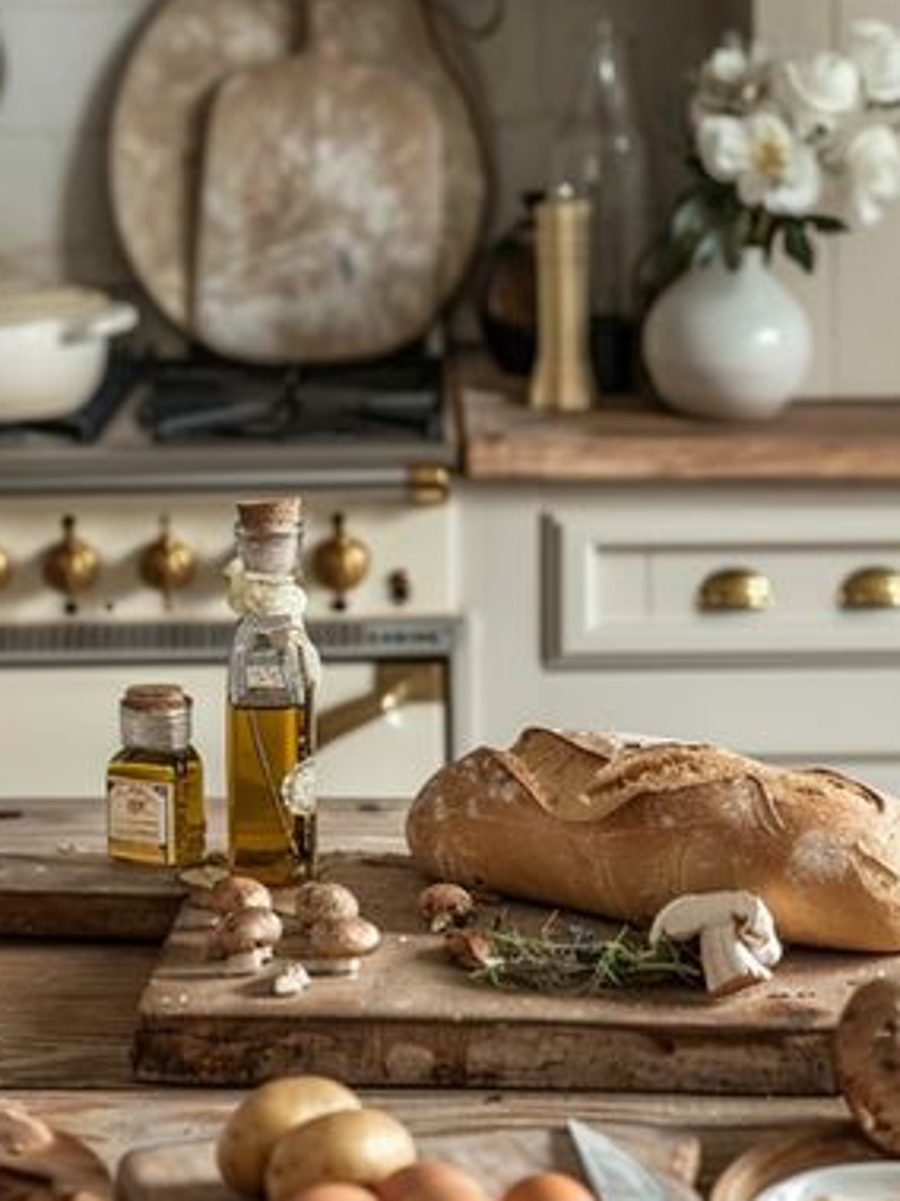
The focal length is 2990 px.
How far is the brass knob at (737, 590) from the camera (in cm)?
324.8
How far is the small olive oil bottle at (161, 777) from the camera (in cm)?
188.9
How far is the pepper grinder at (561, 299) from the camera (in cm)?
346.1
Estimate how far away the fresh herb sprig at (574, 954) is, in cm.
168.2
